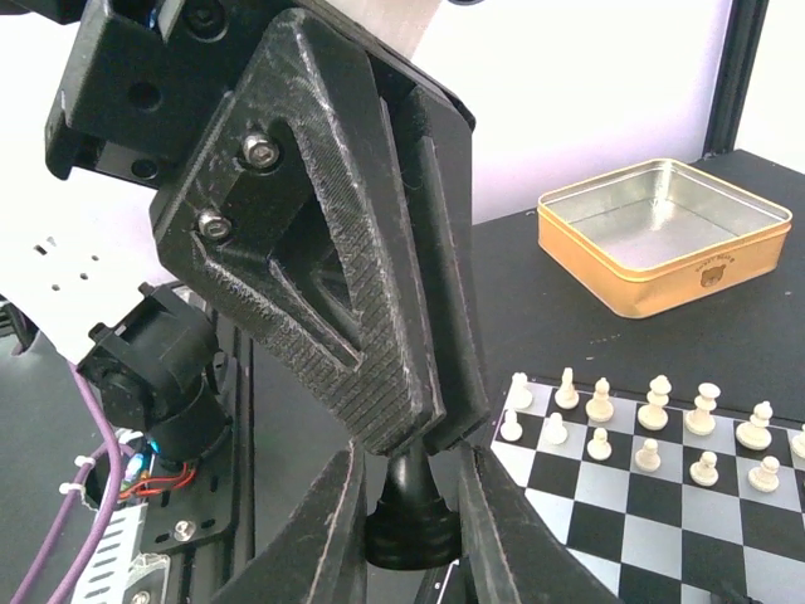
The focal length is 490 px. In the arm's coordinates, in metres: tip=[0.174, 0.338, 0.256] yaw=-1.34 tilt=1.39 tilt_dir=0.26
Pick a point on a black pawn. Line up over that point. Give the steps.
Black pawn: pixel (411, 529)
Going straight down, the gripper lands at: (411, 474)
Error right in the image: about 0.001 m
Error up in the image: about -0.013 m
Image right, in the arm's axes = (cos(yaw), sin(yaw)) = (cos(-1.34), sin(-1.34)) = (0.229, -0.973)
Image up, in the arm's axes = (-sin(yaw), cos(yaw)) = (0.973, 0.229)
Move = error right * image right + error up * image up = 0.001 * (0.229, -0.973) + (-0.013) * (0.973, 0.229) = (-0.012, -0.004) m
New position = tip + move = (0.174, 0.338) + (-0.012, -0.004) = (0.162, 0.334) m
Distance to move = sqrt((-0.012)^2 + (-0.004)^2) = 0.013 m
Lined up to begin with (within 0.02 m)? 0.013 < 0.02, so yes
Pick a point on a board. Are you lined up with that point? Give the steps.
Board: pixel (660, 537)
Going straight down, the gripper lands at: (411, 474)
Error right in the image: about 0.120 m
Error up in the image: about 0.098 m (measured in the arm's xy plane; from this camera angle, the point appears below the landing spot)
Image right, in the arm's axes = (cos(yaw), sin(yaw)) = (cos(-1.34), sin(-1.34)) = (0.229, -0.973)
Image up, in the arm's axes = (-sin(yaw), cos(yaw)) = (0.973, 0.229)
Move = error right * image right + error up * image up = 0.120 * (0.229, -0.973) + 0.098 * (0.973, 0.229) = (0.123, -0.094) m
New position = tip + move = (0.174, 0.338) + (0.123, -0.094) = (0.297, 0.244) m
Distance to move = sqrt(0.123^2 + (-0.094)^2) = 0.155 m
Lined up (within 0.02 m)? 0.155 >= 0.02, so no
